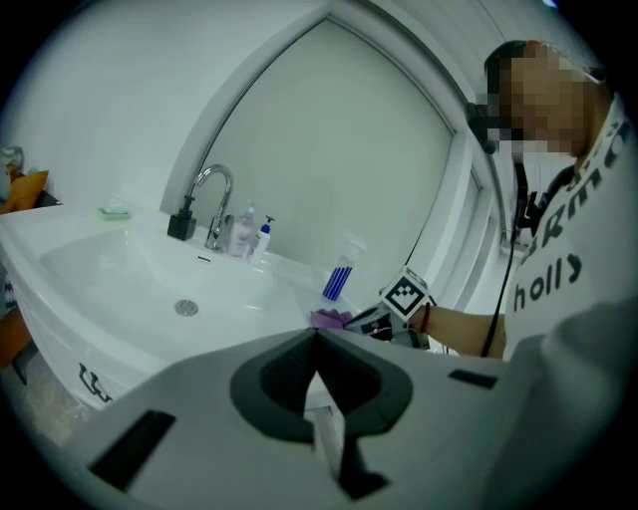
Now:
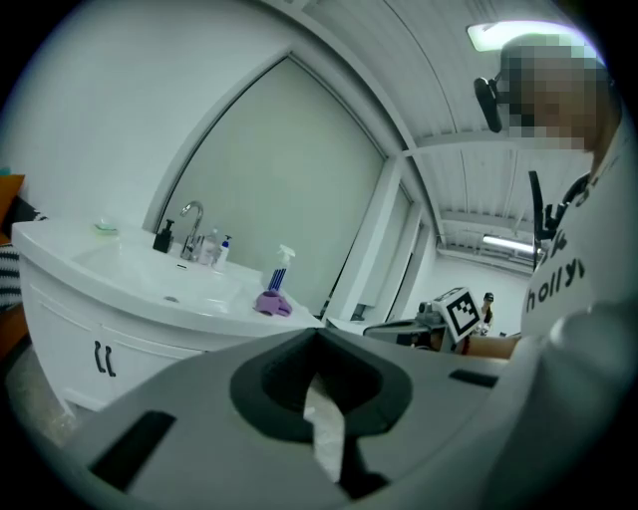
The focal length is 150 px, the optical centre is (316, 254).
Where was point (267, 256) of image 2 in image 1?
[320, 246]
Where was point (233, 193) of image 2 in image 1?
[278, 165]
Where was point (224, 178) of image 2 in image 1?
[266, 147]
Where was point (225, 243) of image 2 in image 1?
[266, 227]
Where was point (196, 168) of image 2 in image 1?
[230, 137]
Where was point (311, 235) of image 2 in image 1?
[374, 222]
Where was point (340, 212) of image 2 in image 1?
[408, 195]
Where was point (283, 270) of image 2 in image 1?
[348, 269]
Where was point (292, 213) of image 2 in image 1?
[352, 192]
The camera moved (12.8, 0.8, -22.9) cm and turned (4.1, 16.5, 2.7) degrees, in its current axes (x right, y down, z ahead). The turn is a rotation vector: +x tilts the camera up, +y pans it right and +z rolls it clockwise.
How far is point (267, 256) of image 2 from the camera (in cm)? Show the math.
Match in image 1: (320, 246)
Lens distortion: small
With the camera's turn undone = (320, 246) rotated by (-4.1, -16.5, -2.7) degrees = (276, 258)
Parallax in x = 276 - 267 = 9 px, too small to triangulate
Depth by eye: about 106.3 cm
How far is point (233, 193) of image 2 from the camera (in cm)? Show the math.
Match in image 1: (278, 165)
Lens distortion: too large to triangulate
Depth by eye: about 82.8 cm
